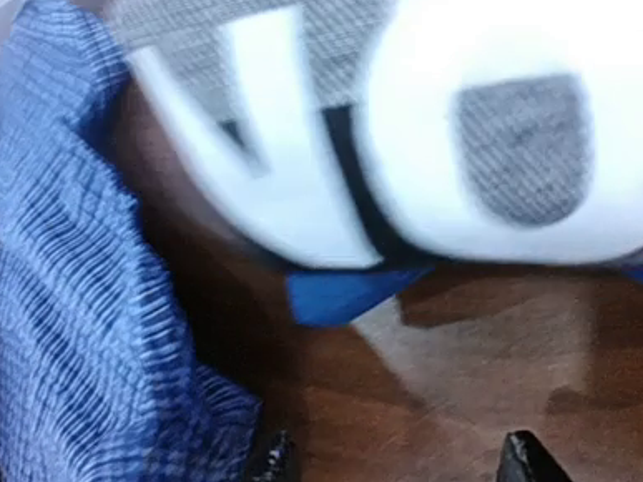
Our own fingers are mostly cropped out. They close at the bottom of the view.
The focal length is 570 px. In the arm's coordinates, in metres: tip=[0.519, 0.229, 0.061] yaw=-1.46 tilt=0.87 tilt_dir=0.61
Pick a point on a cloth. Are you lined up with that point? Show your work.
Cloth: pixel (80, 439)
Going straight down, the gripper lands at: (495, 425)
Gap right in the picture ≈ -0.172 m
Gap up in the picture ≈ -0.025 m
Picture right, in the arm's axes = (cos(yaw), sin(yaw)) = (cos(-1.46), sin(-1.46)) = (0.111, -0.994)
Picture up, in the arm's axes = (-sin(yaw), cos(yaw)) = (0.994, 0.111)
Move = gap right · picture right + gap up · picture up = -0.172 · (0.111, -0.994) + (-0.025) · (0.994, 0.111) = (-0.044, 0.168) m
Target = tip + move = (0.519, 0.229) + (-0.044, 0.168) = (0.475, 0.397) m
Length of the move = √((-0.044)² + 0.168²) = 0.174 m
Lined up (within 0.02 m)? 0.174 ≥ 0.02, so no
